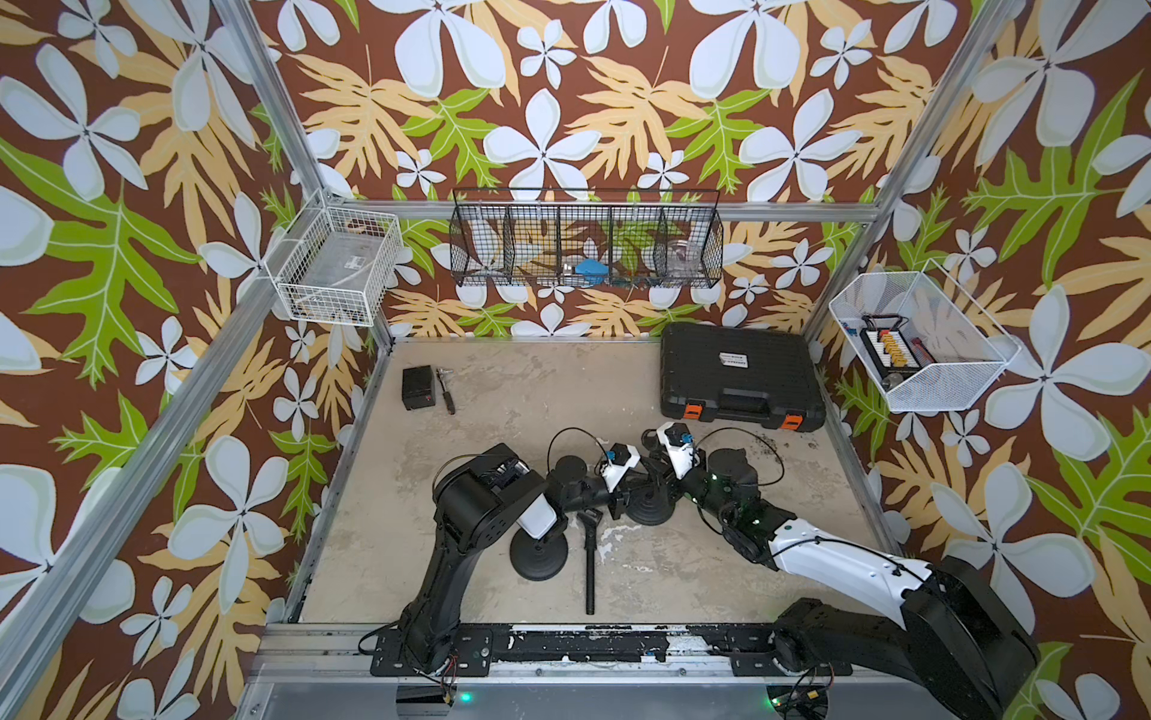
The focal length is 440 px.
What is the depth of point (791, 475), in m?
0.989
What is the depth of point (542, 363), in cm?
118.3
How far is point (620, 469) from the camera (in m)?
0.804
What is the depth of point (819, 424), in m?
1.007
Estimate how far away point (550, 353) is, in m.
1.217
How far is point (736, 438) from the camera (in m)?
1.035
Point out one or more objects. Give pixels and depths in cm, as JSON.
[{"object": "black plastic tool case", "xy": [734, 370], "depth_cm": 107.4}, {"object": "small ratchet screwdriver", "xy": [441, 373], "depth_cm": 113.4}, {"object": "small black box", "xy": [418, 388], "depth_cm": 107.7}]
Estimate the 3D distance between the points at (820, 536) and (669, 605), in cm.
35.0
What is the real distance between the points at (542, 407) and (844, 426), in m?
0.762
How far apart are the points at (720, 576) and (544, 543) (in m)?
0.355
